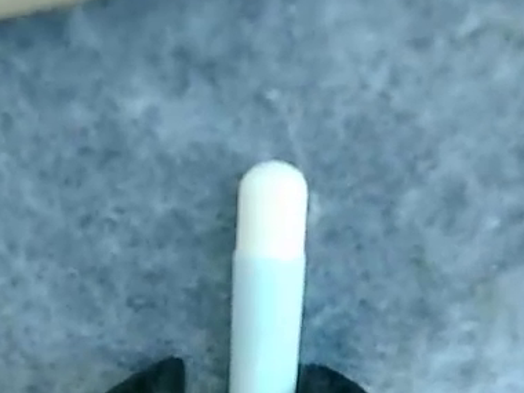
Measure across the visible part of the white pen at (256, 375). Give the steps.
Physical size ≈ 1.4 cm
Edges: (230, 374), (297, 379)
Size in the image = √((297 - 230)² + (379 - 374)²) = 67 px
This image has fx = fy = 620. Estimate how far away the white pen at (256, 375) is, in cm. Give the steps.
Depth = focal length · physical size / size in the image = 620 · 1.4 / 67 = 13.0 cm
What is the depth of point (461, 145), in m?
0.117
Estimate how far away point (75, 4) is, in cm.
11.1
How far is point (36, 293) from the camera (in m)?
0.131
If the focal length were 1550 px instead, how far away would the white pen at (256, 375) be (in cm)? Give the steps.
Depth = focal length · physical size / size in the image = 1550 · 1.4 / 67 = 32.4 cm
